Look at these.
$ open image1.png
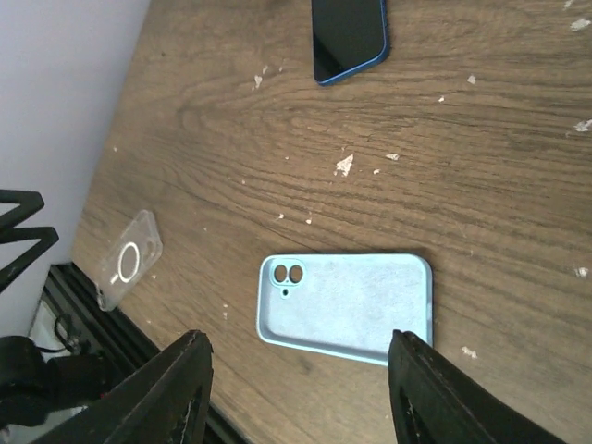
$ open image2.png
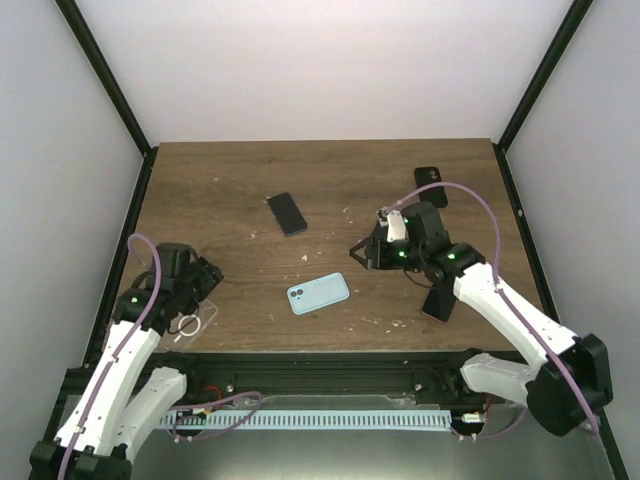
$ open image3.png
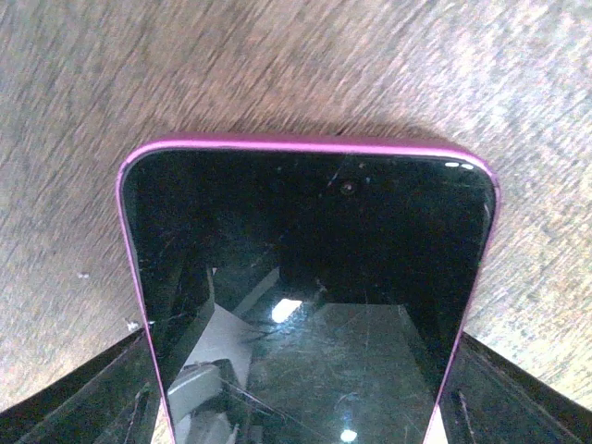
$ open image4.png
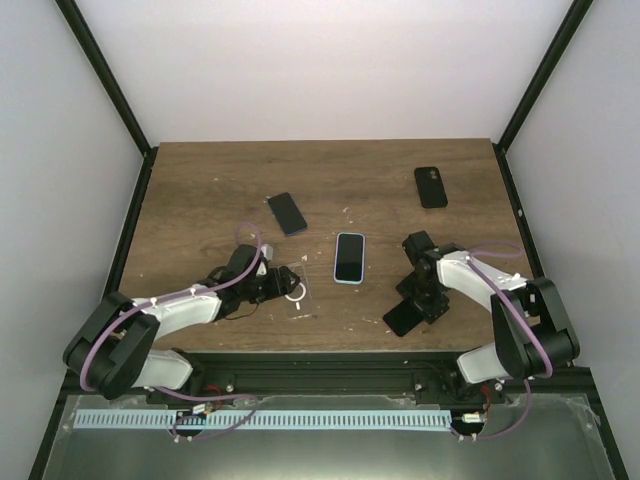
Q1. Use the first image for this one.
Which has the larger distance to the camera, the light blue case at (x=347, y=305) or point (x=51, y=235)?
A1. Point (x=51, y=235)

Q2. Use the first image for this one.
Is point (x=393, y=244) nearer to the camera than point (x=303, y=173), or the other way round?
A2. Point (x=393, y=244)

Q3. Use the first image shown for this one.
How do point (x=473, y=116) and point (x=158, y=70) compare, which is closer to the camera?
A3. Point (x=473, y=116)

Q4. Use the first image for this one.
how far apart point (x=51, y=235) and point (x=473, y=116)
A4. About 39.8 centimetres

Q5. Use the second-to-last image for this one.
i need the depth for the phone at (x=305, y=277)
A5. About 7.6 centimetres

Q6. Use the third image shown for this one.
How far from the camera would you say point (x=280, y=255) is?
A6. About 7.4 centimetres

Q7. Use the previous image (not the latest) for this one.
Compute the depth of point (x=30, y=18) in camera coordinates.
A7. About 6.2 centimetres

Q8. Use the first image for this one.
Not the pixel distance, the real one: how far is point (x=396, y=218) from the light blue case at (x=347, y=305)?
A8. About 7.6 centimetres

